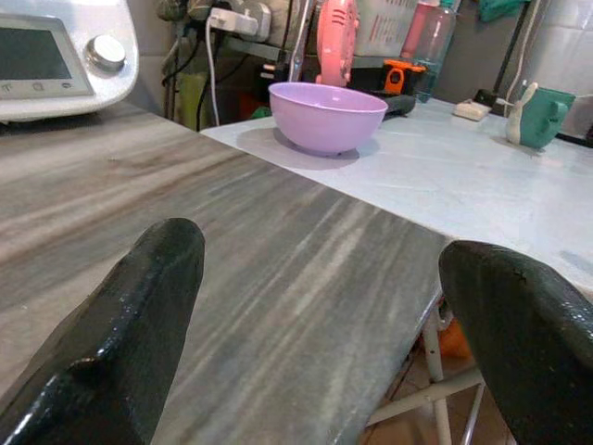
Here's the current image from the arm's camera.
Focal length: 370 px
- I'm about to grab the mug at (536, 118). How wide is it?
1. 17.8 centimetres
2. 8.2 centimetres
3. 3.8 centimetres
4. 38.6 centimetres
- 2. 8.2 centimetres
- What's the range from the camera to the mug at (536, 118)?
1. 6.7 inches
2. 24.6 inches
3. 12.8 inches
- 2. 24.6 inches
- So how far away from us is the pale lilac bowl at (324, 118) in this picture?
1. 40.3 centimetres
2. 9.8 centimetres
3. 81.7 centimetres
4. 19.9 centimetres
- 1. 40.3 centimetres
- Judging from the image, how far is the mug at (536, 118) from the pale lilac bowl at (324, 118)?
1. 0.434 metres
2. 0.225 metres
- 1. 0.434 metres
